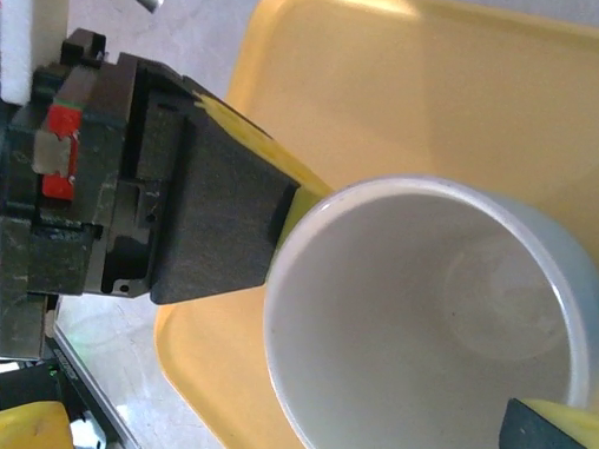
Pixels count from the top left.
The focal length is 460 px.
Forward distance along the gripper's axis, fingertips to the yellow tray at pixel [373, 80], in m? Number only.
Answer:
0.174
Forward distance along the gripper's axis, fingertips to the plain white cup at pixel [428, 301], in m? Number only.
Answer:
0.095
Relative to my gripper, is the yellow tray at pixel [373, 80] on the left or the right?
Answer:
right
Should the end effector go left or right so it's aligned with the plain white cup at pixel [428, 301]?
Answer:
right
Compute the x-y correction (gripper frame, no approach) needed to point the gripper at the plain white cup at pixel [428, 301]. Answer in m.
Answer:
right 0.059 / down 0.031
